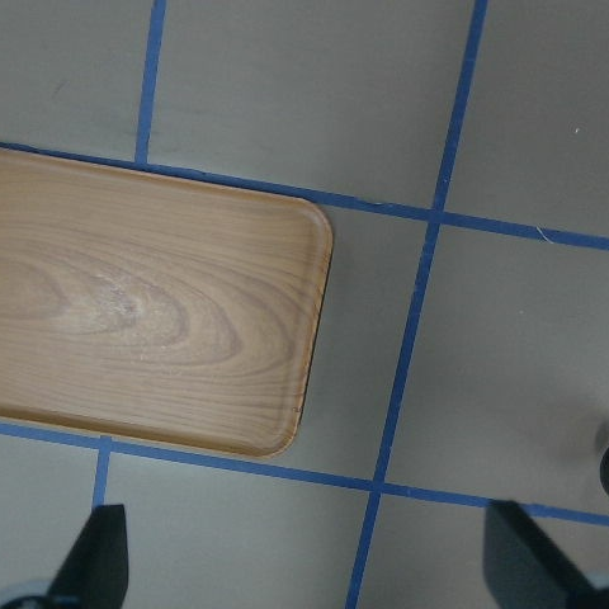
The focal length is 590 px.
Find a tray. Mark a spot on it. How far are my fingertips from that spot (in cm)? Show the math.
Where the fingertips would meet: at (301, 517), depth ≈ 16.0 cm
Tray: at (121, 301), depth ≈ 49.1 cm
Forward = object depth - fingertip depth = 49.1 - 16.0 = 33.1 cm
Right of the fingertips ≈ -12.6 cm
Down from the fingertips ≈ -6.0 cm
Total distance = sqrt(forward^2 + right^2 + down^2) = sqrt(33.1^2 + (-12.6)^2 + (-6.0)^2) = 35.9 cm
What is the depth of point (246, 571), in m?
0.54
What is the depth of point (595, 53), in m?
0.46
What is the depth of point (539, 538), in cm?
12.5
